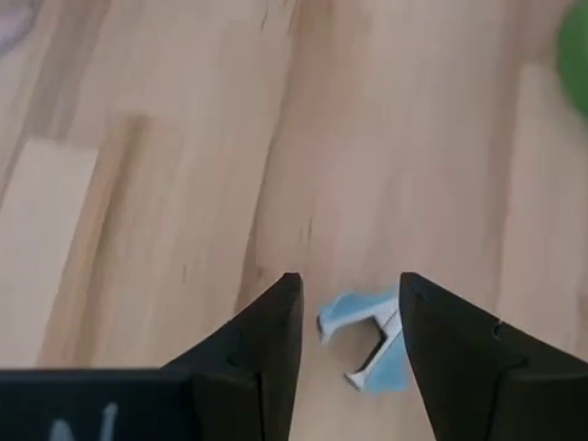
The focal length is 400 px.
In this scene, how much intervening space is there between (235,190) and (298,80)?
0.07m

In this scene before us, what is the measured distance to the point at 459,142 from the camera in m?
0.22

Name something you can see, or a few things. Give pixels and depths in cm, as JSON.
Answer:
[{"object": "small light-blue stapler remover", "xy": [385, 370], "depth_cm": 18.0}]

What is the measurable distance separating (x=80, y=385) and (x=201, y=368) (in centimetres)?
2.6

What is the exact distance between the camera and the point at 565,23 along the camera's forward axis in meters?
0.23

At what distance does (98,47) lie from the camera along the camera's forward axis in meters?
0.24

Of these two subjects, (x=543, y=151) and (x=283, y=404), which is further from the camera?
(x=543, y=151)

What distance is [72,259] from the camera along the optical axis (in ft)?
0.71

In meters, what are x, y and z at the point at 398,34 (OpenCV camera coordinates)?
(0.064, -0.112, 0.237)

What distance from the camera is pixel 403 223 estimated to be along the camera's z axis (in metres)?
0.22

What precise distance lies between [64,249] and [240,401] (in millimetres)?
203

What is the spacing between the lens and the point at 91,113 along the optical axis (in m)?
0.23

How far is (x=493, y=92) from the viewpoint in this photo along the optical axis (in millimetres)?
229

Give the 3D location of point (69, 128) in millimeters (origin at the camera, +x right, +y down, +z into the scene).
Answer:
(-126, -52, 229)

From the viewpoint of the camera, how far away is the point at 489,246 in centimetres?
21.4

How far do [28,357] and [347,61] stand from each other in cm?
23.6

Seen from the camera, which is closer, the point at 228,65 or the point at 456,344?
the point at 456,344

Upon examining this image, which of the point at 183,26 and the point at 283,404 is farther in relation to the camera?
the point at 183,26
